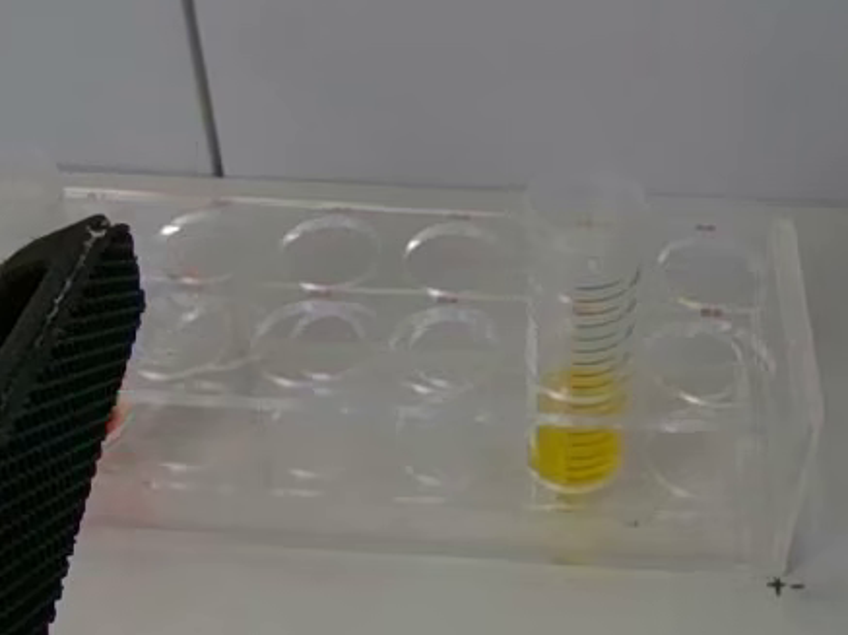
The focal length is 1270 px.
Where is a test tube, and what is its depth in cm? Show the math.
Pixel: (590, 278)
Edges: (528, 335), (633, 335)
Size in the image = 633 − 528 = 105 px
True size ≈ 2.6 cm
Depth = focal length × true size / size in the image = 1270 × 2.6 / 105 = 31.4 cm
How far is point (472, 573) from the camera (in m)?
0.366
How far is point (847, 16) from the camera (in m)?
0.438
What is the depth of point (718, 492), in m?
0.372
